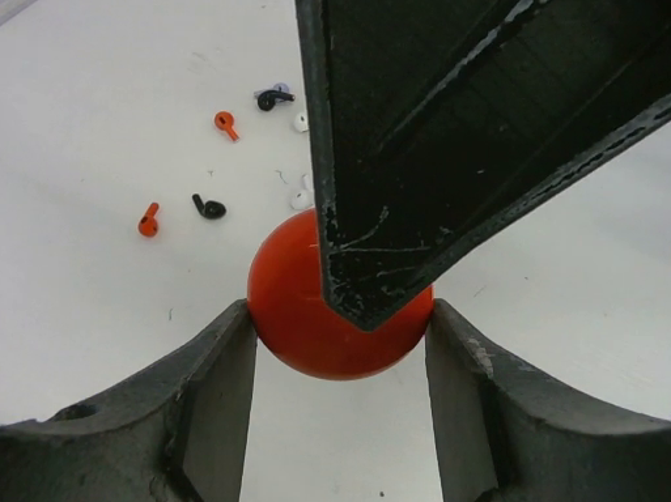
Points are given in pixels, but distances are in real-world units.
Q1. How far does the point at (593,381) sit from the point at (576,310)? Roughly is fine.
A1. 5 cm

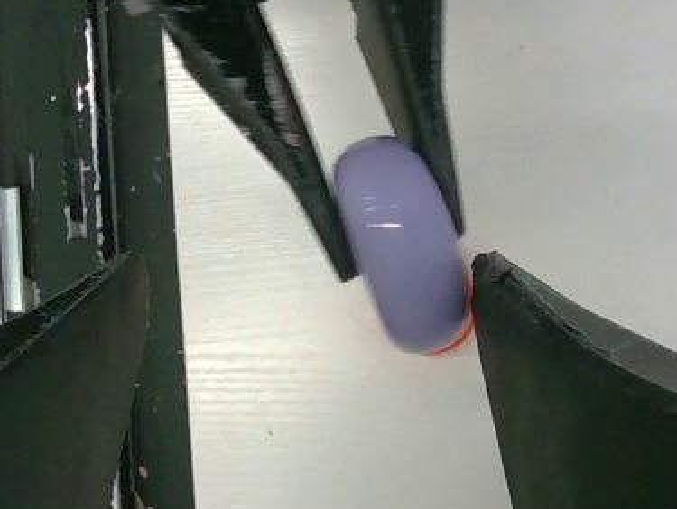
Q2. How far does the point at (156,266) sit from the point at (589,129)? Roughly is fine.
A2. 24 cm

